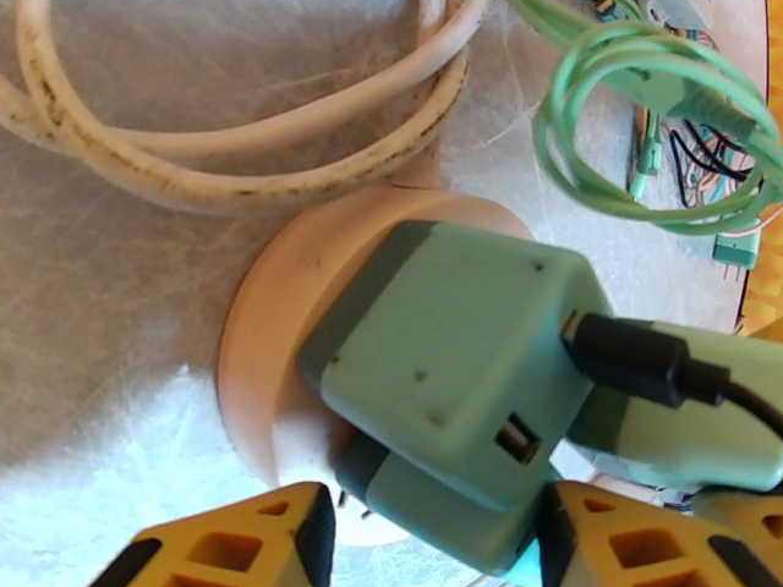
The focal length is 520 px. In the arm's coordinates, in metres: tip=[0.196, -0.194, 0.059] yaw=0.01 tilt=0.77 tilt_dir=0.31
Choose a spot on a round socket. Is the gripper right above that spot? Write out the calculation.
Round socket: pixel (268, 338)
Where the gripper would land: (438, 492)
Offset right in the picture ≈ -0.014 m
Offset up in the picture ≈ 0.024 m
Picture right, in the arm's axes = (cos(yaw), sin(yaw)) = (cos(0.01), sin(0.01)) = (1.000, 0.010)
Picture up, in the arm's axes = (-sin(yaw), cos(yaw)) = (-0.010, 1.000)
Move = offset right × picture right + offset up × picture up = -0.014 × (1.000, 0.010) + 0.024 × (-0.010, 1.000) = (-0.014, 0.024) m
Target = tip + move = (0.196, -0.194) + (-0.014, 0.024) = (0.182, -0.170) m
Distance to move = √((-0.014)² + 0.024²) = 0.028 m
Lined up (within 0.02 m)? 0.028 ≥ 0.02, so no
